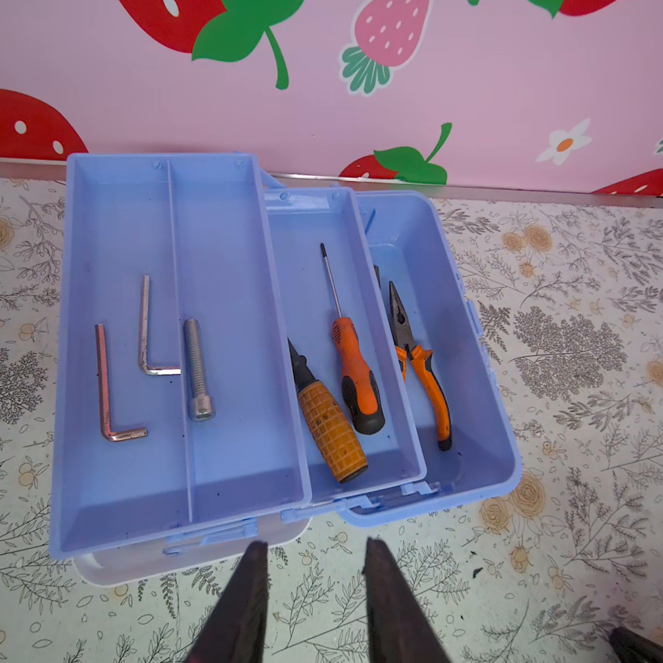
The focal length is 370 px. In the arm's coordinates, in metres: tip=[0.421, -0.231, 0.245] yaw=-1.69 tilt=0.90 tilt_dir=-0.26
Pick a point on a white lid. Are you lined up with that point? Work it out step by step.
White lid: pixel (125, 568)
Going straight down, the gripper lands at: (265, 537)
Gap right in the image: about -0.092 m
Gap up in the image: about -0.015 m
Image right, in the arm's axes = (cos(yaw), sin(yaw)) = (cos(-1.69), sin(-1.69)) = (-0.119, -0.993)
Image up, in the arm's axes = (-sin(yaw), cos(yaw)) = (0.993, -0.119)
Move = gap right * image right + gap up * image up = -0.092 * (-0.119, -0.993) + (-0.015) * (0.993, -0.119) = (-0.004, 0.093) m
New position = tip + move = (0.421, -0.231) + (-0.004, 0.093) = (0.417, -0.138) m
Distance to move = sqrt((-0.004)^2 + 0.093^2) = 0.093 m
Lined up (within 0.02 m)? 0.093 >= 0.02, so no
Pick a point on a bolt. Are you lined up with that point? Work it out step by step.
Bolt: pixel (197, 368)
Going straight down, the gripper lands at: (265, 537)
Gap right in the image: about -0.051 m
Gap up in the image: about 0.089 m
Image right, in the arm's axes = (cos(yaw), sin(yaw)) = (cos(-1.69), sin(-1.69)) = (-0.119, -0.993)
Image up, in the arm's axes = (-sin(yaw), cos(yaw)) = (0.993, -0.119)
Move = gap right * image right + gap up * image up = -0.051 * (-0.119, -0.993) + 0.089 * (0.993, -0.119) = (0.094, 0.040) m
New position = tip + move = (0.421, -0.231) + (0.094, 0.040) = (0.515, -0.191) m
Distance to move = sqrt(0.094^2 + 0.040^2) = 0.102 m
Lined up (within 0.02 m)? 0.102 >= 0.02, so no
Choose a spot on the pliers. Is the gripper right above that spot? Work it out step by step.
Pliers: pixel (427, 373)
Going straight down, the gripper lands at: (265, 537)
Gap right in the image: about 0.149 m
Gap up in the image: about 0.133 m
Image right, in the arm's axes = (cos(yaw), sin(yaw)) = (cos(-1.69), sin(-1.69)) = (-0.119, -0.993)
Image up, in the arm's axes = (-sin(yaw), cos(yaw)) = (0.993, -0.119)
Move = gap right * image right + gap up * image up = 0.149 * (-0.119, -0.993) + 0.133 * (0.993, -0.119) = (0.114, -0.164) m
New position = tip + move = (0.421, -0.231) + (0.114, -0.164) = (0.535, -0.395) m
Distance to move = sqrt(0.114^2 + (-0.164)^2) = 0.200 m
Lined up (within 0.02 m)? 0.200 >= 0.02, so no
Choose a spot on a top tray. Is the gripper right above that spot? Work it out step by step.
Top tray: pixel (229, 321)
Going straight down, the gripper lands at: (265, 537)
Gap right in the image: about -0.036 m
Gap up in the image: about 0.123 m
Image right, in the arm's axes = (cos(yaw), sin(yaw)) = (cos(-1.69), sin(-1.69)) = (-0.119, -0.993)
Image up, in the arm's axes = (-sin(yaw), cos(yaw)) = (0.993, -0.119)
Move = gap right * image right + gap up * image up = -0.036 * (-0.119, -0.993) + 0.123 * (0.993, -0.119) = (0.126, 0.021) m
New position = tip + move = (0.421, -0.231) + (0.126, 0.021) = (0.547, -0.210) m
Distance to move = sqrt(0.126^2 + 0.021^2) = 0.128 m
Lined up (within 0.02 m)? 0.128 >= 0.02, so no
